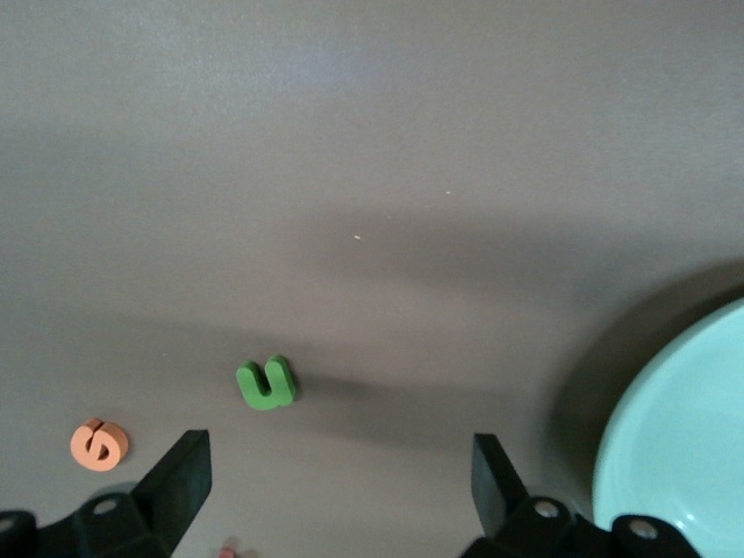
What left-right and up-down translation of the end effector aligns it with the blue plate at [670, 459], leaving depth alone, in cm? Roughly is fine. -> Right: 16 cm, down: 4 cm
How far does the TCP still need to travel forward to reach the level of the blue plate at [670, 459], in cm? Roughly is fine. -> 5 cm
